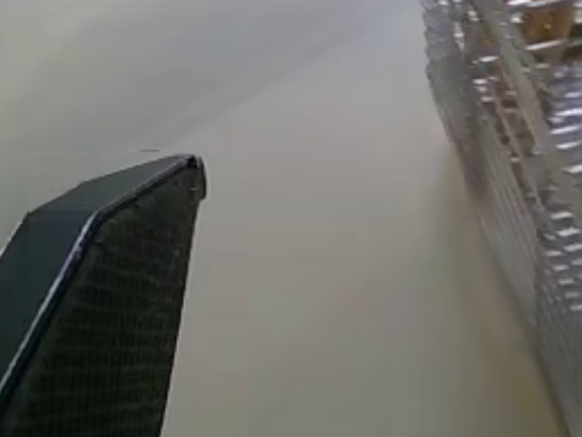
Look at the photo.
[request] Determine whether pixel [164, 168] or pixel [397, 227] is closer to the camera. Format: JSON
[reply] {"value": "pixel [164, 168]"}
[request] Determine whether pixel [558, 103] or pixel [537, 433] is closer to the camera. Format: JSON
[reply] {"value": "pixel [537, 433]"}
[request] Determine whether pixel [440, 71] or pixel [137, 236] is closer to the camera. Format: JSON
[reply] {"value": "pixel [137, 236]"}
[request] What depth would a depth sensor at the camera report for pixel [537, 7], in centimetres? Format: JSON
[reply] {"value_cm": 30.9}
[request] Pixel [397, 227] from pixel [558, 103], distance, in centimetres? Format: JSON
[reply] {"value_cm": 9.2}
